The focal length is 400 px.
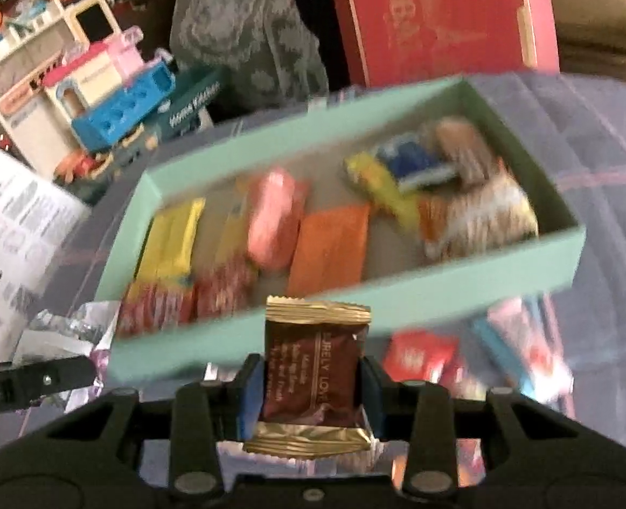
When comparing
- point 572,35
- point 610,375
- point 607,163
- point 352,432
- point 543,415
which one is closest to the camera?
point 543,415

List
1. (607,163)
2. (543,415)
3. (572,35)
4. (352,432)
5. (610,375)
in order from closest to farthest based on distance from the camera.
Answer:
(543,415)
(352,432)
(610,375)
(607,163)
(572,35)

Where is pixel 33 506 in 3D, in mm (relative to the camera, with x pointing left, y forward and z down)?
(42, 40, 37)

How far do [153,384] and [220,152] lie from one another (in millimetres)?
254

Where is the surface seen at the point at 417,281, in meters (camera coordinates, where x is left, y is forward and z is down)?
(-0.063, 0.234, 0.016)

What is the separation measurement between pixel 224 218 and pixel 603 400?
0.37 metres

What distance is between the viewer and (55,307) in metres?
0.43

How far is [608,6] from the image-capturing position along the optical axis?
437 millimetres

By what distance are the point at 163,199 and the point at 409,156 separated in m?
0.29

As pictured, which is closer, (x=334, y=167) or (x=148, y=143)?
(x=334, y=167)

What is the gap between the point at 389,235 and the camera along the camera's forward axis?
330mm

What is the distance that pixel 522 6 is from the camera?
0.45 m

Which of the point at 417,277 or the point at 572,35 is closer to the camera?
the point at 417,277

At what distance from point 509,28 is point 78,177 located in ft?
2.92

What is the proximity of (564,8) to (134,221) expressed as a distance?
0.73 m

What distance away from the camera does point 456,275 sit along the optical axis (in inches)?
9.14

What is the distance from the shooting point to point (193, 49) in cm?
103.0

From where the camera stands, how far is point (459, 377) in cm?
22.8

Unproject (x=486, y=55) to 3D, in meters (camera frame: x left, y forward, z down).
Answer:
(-0.259, 0.507, -0.300)

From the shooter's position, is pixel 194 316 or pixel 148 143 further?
pixel 148 143

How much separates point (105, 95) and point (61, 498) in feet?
3.27

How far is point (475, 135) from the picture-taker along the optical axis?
1.113 ft

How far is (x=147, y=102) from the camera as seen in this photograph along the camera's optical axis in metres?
0.89
